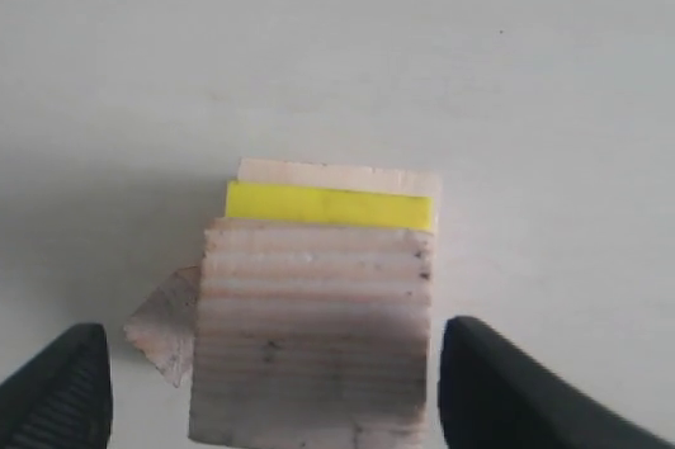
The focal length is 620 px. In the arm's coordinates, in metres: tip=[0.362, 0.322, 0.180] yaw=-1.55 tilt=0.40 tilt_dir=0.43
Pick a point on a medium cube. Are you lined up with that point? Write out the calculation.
Medium cube: pixel (308, 338)
Spot straight below the gripper: (284, 349)
Error right in the picture ~ 0.005 m
Error up in the picture ~ 0.002 m
Picture right, in the arm's axes = (cos(yaw), sin(yaw)) = (cos(-1.55), sin(-1.55)) = (0.021, -1.000)
Picture up, in the arm's axes = (-sin(yaw), cos(yaw)) = (1.000, 0.021)
Move = error right * picture right + error up * picture up = 0.005 * (0.021, -1.000) + 0.002 * (1.000, 0.021) = (0.002, -0.005) m
Target = tip + move = (0.362, 0.322) + (0.002, -0.005) = (0.364, 0.317) m
Distance to move = sqrt(0.002**2 + (-0.005)**2) = 0.005 m
Lined up (within 0.02 m)? 0.005 < 0.02, so yes
